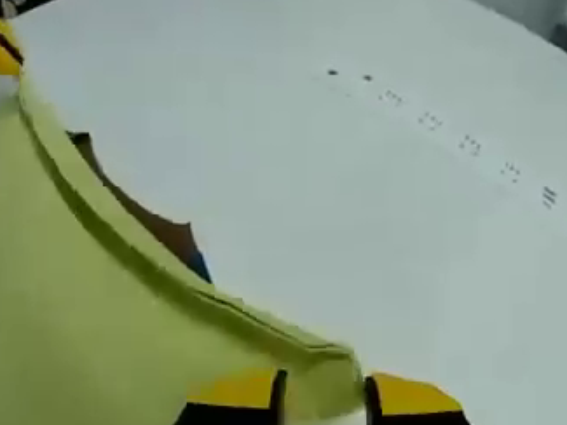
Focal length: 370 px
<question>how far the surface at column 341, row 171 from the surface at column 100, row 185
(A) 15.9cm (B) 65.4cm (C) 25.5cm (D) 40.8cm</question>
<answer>(A) 15.9cm</answer>
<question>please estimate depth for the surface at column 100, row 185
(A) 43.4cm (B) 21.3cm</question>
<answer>(B) 21.3cm</answer>
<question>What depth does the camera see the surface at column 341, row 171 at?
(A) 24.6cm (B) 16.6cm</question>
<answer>(A) 24.6cm</answer>
